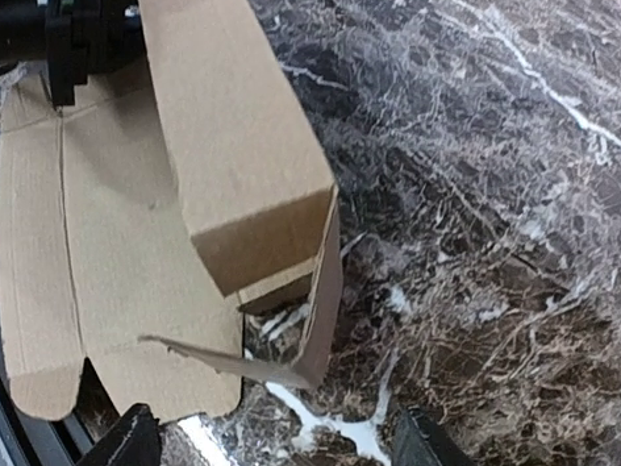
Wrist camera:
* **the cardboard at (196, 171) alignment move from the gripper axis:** left 2.7 centimeters, then up 3.2 centimeters
